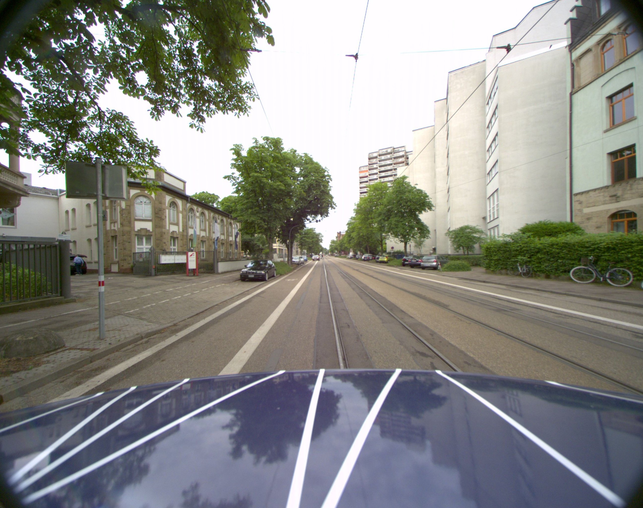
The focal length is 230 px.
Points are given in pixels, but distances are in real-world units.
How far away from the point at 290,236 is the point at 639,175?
30.1 m

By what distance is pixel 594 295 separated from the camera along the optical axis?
26.7 ft

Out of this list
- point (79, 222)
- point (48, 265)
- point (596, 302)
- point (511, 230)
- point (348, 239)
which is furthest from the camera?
point (348, 239)

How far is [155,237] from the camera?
20231 millimetres

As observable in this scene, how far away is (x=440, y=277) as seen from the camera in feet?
52.2

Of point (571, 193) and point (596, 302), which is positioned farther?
point (571, 193)

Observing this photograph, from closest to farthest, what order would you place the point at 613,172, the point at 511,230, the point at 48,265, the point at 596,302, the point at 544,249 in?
the point at 596,302 → the point at 48,265 → the point at 544,249 → the point at 613,172 → the point at 511,230

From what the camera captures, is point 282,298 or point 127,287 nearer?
point 282,298

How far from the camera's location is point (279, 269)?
67.0 feet

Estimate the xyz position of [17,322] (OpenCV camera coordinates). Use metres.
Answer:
(-8.00, 1.72, 5.92)

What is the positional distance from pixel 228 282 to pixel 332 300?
29.4 ft

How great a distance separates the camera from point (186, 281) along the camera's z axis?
14359 mm

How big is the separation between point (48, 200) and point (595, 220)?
50.1 meters

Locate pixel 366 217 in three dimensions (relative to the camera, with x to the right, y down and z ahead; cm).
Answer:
(863, -758, 4443)

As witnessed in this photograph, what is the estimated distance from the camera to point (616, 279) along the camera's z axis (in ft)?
28.5

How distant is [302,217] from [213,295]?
73.3 feet

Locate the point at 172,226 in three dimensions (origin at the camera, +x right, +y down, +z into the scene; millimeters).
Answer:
(-14755, -2925, 22117)

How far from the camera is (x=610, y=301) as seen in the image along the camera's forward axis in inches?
279

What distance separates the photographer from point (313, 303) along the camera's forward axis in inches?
309

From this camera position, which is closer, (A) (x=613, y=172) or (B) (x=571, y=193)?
(A) (x=613, y=172)

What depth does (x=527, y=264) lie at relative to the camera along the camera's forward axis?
12450 millimetres

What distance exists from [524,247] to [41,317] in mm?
20347

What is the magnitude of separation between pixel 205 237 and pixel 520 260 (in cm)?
3008
